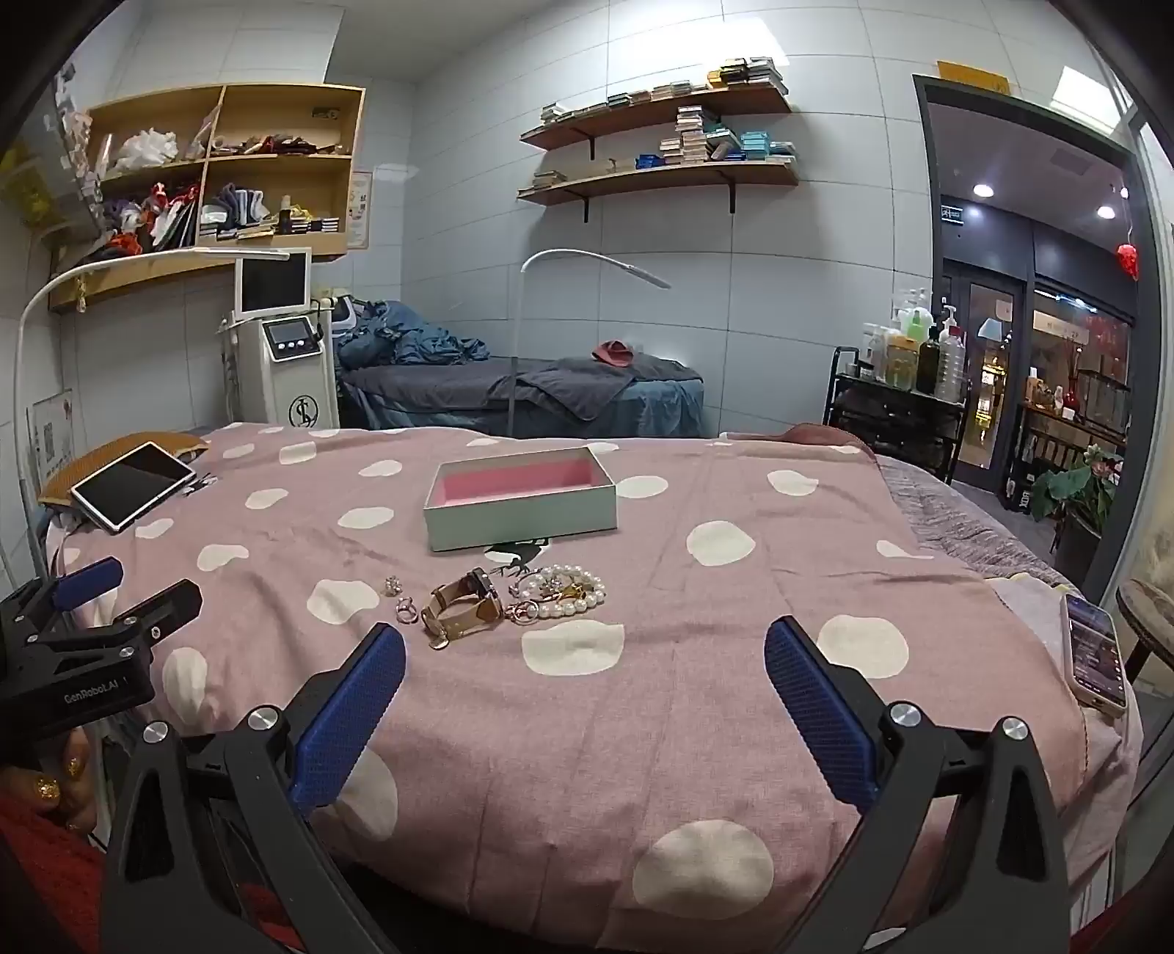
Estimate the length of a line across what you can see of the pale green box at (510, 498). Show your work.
Real size ≈ 19.5 cm
Opposite edges: (423, 510), (615, 485)
Size in the image = √((615 − 423)² + (510 − 485)²) = 194 px
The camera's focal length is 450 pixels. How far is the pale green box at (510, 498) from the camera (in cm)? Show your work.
Distance from the camera = focal length × real size ÷ size in the image = 450 × 19.5 ÷ 194 = 45.2 cm
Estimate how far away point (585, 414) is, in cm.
115.9
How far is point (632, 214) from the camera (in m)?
1.59
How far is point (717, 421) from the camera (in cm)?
165.5
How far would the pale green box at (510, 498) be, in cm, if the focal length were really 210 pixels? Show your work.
Distance from the camera = focal length × real size ÷ size in the image = 210 × 19.5 ÷ 194 = 21.1 cm
